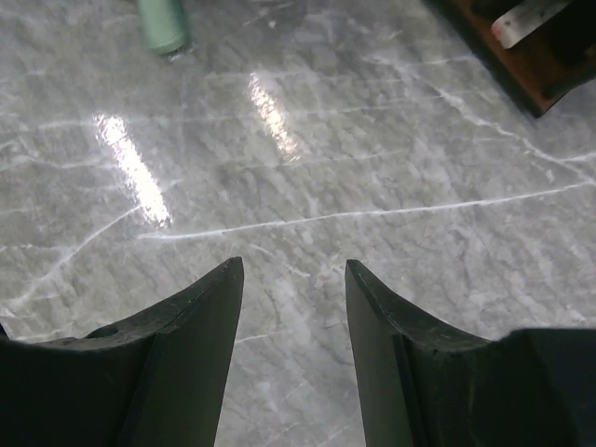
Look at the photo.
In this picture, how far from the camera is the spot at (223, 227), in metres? I'd estimate 0.25 m.
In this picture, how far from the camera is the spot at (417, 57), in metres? I'd estimate 0.26 m.
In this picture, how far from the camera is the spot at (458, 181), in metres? I'd estimate 0.26 m.
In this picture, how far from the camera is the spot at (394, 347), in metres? I'd estimate 0.07 m.
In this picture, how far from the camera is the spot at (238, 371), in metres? I'd estimate 0.25 m.
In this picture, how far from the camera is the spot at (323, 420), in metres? I'd estimate 0.25 m.
